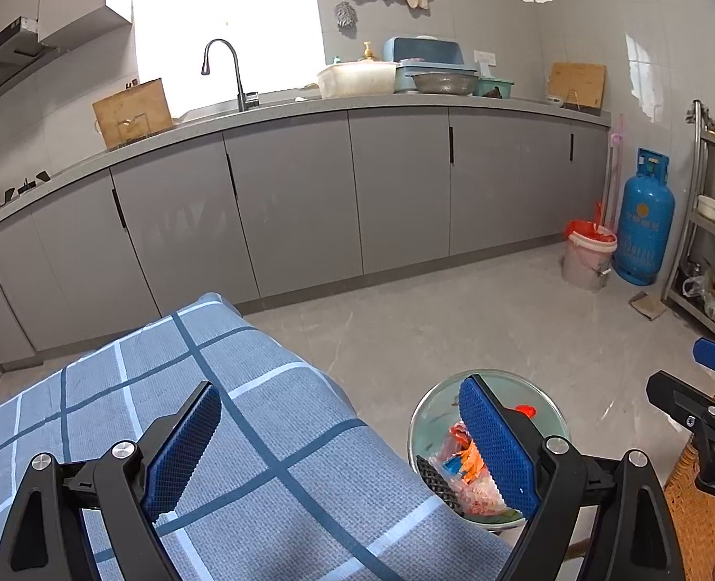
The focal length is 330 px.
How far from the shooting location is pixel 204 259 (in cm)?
109.3

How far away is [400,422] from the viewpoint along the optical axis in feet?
2.709

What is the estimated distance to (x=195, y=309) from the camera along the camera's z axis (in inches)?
17.84

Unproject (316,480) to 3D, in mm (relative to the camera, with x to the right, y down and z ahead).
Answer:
(-31, 151, 226)

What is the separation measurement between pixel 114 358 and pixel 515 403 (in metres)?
0.572

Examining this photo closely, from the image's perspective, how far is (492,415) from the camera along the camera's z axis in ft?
0.274

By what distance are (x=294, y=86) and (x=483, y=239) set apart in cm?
117.4

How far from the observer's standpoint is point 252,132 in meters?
0.933

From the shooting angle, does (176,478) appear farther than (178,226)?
No

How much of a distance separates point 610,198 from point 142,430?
2219 millimetres

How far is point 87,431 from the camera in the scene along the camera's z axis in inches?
9.76

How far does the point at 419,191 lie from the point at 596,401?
0.986 metres

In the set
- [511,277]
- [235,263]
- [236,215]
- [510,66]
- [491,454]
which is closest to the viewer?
[491,454]

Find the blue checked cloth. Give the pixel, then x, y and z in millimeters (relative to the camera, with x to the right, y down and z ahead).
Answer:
(246, 422), at (-104, 126, 279)

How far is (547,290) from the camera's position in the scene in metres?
1.267

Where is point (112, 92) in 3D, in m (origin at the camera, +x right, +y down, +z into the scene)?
(-1.178, -0.985, 1.033)

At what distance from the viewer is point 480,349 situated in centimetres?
102.4

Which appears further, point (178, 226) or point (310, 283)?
point (310, 283)
